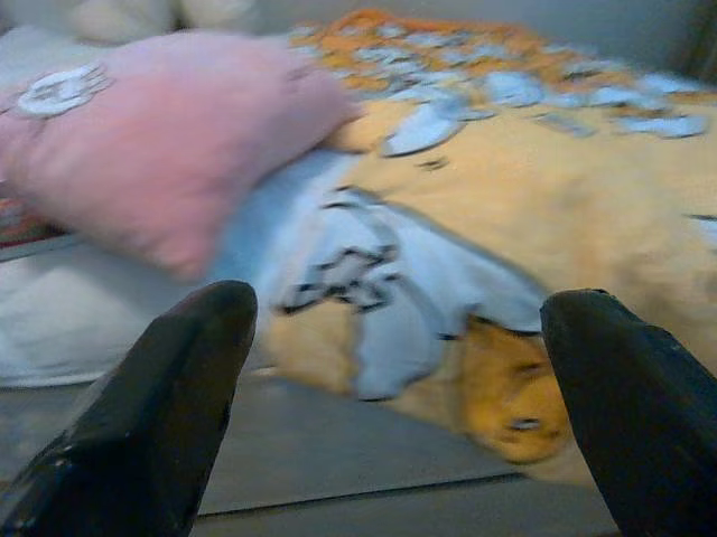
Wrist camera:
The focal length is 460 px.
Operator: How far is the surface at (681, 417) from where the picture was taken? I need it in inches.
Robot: approximately 2.4 in
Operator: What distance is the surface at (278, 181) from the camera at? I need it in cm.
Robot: approximately 48.4 cm
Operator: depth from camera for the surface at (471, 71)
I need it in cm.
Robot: approximately 96.8 cm
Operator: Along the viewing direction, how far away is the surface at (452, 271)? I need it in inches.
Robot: approximately 16.0 in
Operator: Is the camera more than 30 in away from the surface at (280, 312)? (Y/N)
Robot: N
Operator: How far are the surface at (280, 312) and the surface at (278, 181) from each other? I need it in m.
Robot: approximately 0.161 m
